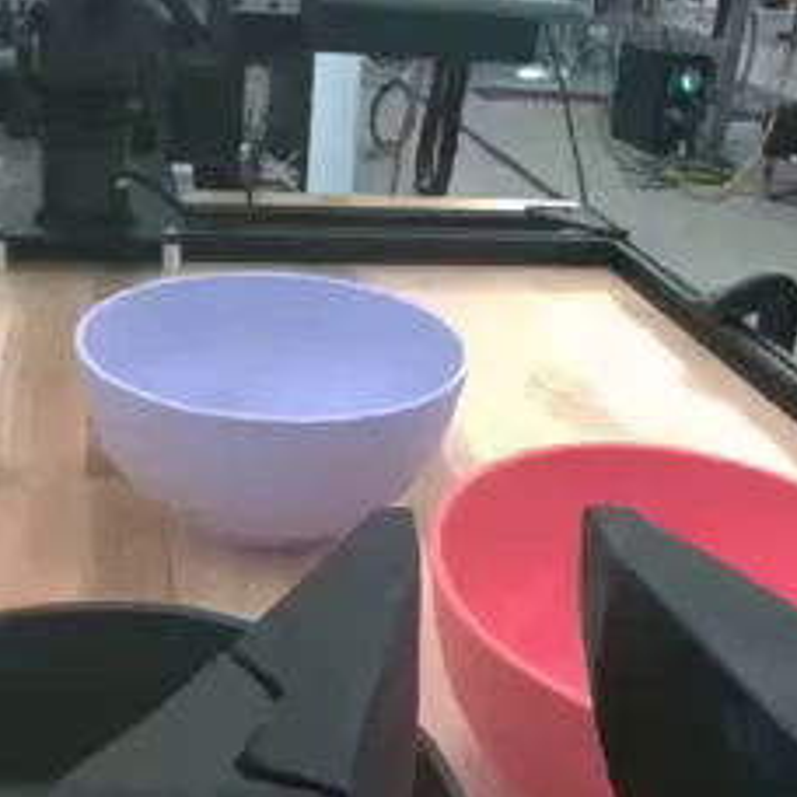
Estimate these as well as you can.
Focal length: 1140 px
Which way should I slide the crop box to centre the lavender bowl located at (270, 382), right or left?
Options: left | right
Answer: left
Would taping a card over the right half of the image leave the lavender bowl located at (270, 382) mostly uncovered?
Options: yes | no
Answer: yes
